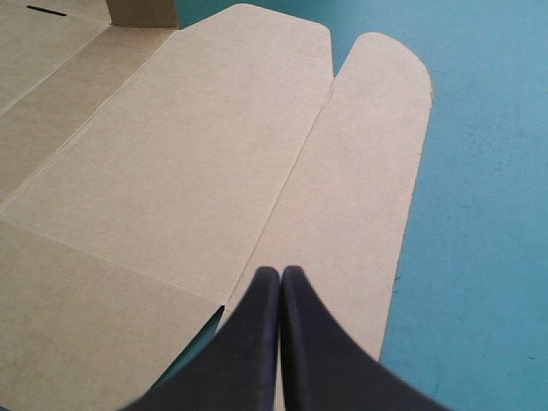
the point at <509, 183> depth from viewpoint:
35.1 centimeters.
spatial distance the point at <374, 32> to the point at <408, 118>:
15.7 centimeters.
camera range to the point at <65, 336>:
26.2 centimeters.
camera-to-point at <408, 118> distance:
40.2 centimeters.
